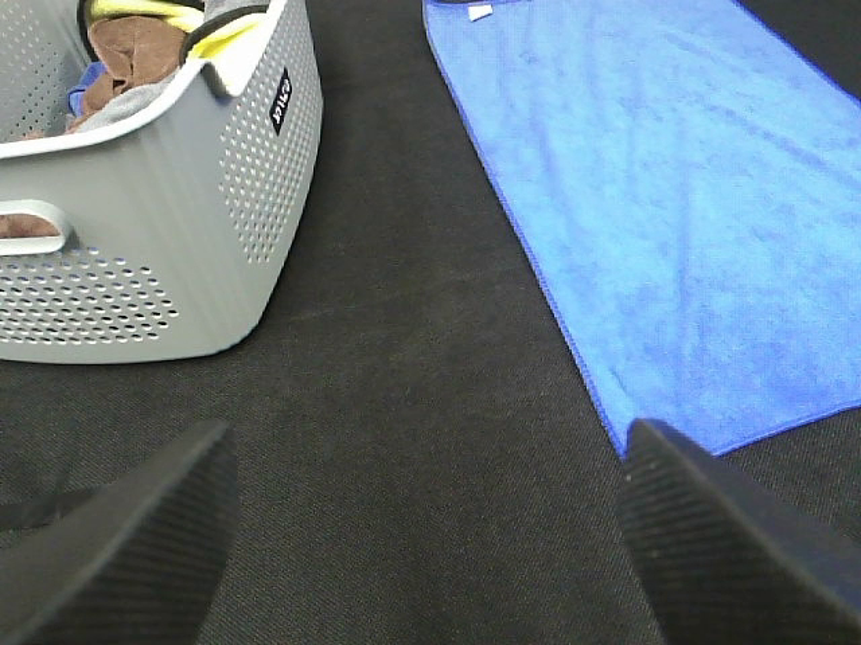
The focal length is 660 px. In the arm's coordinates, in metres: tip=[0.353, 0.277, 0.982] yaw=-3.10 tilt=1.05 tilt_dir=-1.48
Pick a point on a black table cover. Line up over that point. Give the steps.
Black table cover: at (404, 376)
Spot straight below the gripper: below the image
Error right in the image ≈ -0.030 m
Error up in the image ≈ 0.177 m
Image right, in the arm's axes = (cos(yaw), sin(yaw)) = (cos(-3.10), sin(-3.10)) = (-0.999, -0.042)
Image up, in the arm's axes = (-sin(yaw), cos(yaw)) = (0.042, -0.999)
Move = error right * image right + error up * image up = -0.030 * (-0.999, -0.042) + 0.177 * (0.042, -0.999) = (0.037, -0.176) m
Goal = tip + move = (0.353, 0.277) + (0.037, -0.176) = (0.390, 0.101) m
Distance to move = sqrt(0.037^2 + (-0.176)^2) = 0.180 m
Lined up before the move (within 0.02 m)? 0.180 >= 0.02, so no
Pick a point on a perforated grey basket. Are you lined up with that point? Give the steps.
Perforated grey basket: at (203, 268)
Spot straight below the gripper: below the image
Error right in the image ≈ -0.135 m
Error up in the image ≈ 0.195 m
Image right, in the arm's axes = (cos(yaw), sin(yaw)) = (cos(-3.10), sin(-3.10)) = (-0.999, -0.042)
Image up, in the arm's axes = (-sin(yaw), cos(yaw)) = (0.042, -0.999)
Move = error right * image right + error up * image up = -0.135 * (-0.999, -0.042) + 0.195 * (0.042, -0.999) = (0.143, -0.189) m
Goal = tip + move = (0.353, 0.277) + (0.143, -0.189) = (0.496, 0.088) m
Distance to move = sqrt(0.143^2 + (-0.189)^2) = 0.237 m
Lined up (within 0.02 m)? 0.237 >= 0.02, so no
